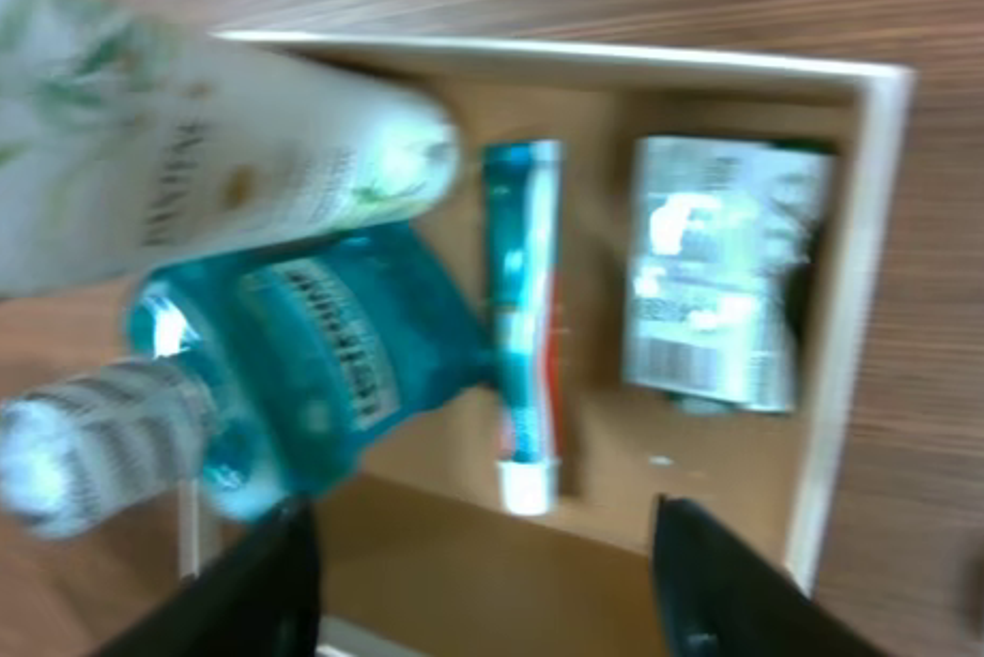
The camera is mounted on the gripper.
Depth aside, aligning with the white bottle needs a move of 81 mm left and 39 mm up.
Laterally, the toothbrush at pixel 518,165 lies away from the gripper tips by 4 mm right.
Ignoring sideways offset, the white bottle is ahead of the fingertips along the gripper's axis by 54 mm.
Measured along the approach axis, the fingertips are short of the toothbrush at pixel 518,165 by 181 mm.
